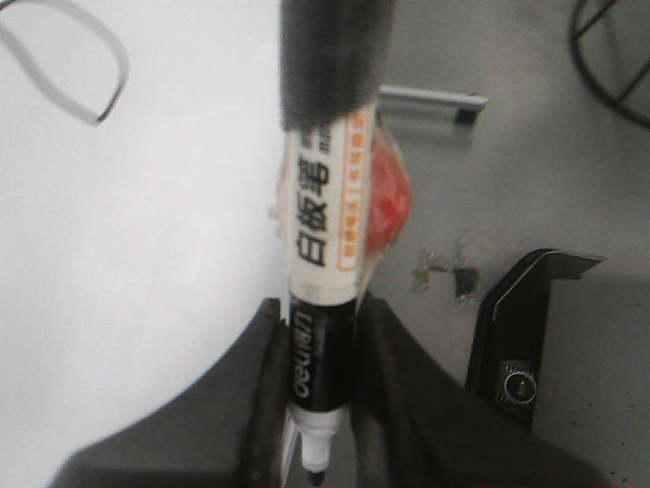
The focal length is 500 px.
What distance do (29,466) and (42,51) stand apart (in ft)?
0.697

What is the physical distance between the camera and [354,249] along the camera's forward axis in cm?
9.6

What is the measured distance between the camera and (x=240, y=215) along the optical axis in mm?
349

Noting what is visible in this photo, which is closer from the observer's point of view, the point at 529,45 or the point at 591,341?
the point at 591,341

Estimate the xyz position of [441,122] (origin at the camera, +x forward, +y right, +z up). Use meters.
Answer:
(1.138, 0.263, 0.225)

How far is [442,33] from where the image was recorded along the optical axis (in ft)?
3.913

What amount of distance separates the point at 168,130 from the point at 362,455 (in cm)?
25.7

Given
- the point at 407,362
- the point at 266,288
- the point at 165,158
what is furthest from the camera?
the point at 266,288

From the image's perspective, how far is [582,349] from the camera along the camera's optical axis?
2.291 ft

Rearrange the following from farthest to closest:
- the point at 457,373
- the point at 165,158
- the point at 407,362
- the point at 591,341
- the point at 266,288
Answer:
the point at 457,373 → the point at 591,341 → the point at 266,288 → the point at 165,158 → the point at 407,362

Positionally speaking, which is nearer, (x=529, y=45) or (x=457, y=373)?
(x=457, y=373)

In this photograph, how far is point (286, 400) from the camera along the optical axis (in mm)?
111

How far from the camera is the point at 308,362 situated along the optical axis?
4.13 inches

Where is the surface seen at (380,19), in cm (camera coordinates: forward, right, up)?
(8.1, 0.9, 3.3)

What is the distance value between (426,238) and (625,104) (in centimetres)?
53.6

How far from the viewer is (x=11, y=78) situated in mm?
248

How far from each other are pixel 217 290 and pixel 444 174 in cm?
85.2

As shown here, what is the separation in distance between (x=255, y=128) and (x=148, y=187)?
0.307 ft

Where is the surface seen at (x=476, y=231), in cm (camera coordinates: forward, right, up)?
(106.2, 32.1, -2.1)

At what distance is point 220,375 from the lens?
83 millimetres

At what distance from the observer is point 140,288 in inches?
11.67

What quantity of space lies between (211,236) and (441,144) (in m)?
0.880

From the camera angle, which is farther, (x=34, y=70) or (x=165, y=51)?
(x=165, y=51)
